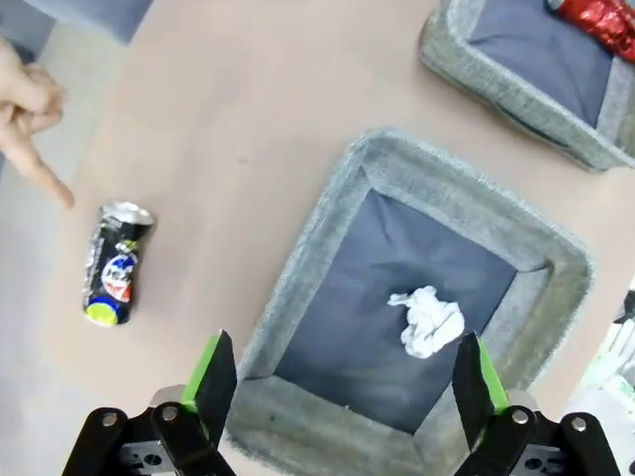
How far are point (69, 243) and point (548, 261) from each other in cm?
48.6

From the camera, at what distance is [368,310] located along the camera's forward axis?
353 mm

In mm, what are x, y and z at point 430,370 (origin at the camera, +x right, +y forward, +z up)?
(109, 358, -128)

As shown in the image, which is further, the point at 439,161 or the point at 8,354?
the point at 8,354

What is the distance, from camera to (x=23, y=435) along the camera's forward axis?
1438 millimetres

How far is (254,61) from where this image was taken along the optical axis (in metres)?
0.34

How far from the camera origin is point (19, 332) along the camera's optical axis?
4.440 feet

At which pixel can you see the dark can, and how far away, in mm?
(112, 278), 325 mm

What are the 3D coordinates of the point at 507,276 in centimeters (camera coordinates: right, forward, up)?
(17.7, 34.0, -3.5)

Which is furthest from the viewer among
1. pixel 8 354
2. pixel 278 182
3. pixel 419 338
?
pixel 8 354

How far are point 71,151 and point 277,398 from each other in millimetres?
1294

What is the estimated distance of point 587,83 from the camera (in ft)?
1.03

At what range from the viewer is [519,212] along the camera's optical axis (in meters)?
0.27

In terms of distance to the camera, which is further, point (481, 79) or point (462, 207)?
point (462, 207)

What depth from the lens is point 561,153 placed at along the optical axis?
12.92 inches

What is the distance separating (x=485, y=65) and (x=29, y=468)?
2.52 metres

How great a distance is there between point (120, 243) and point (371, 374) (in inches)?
10.35

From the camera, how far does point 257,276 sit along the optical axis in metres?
0.36
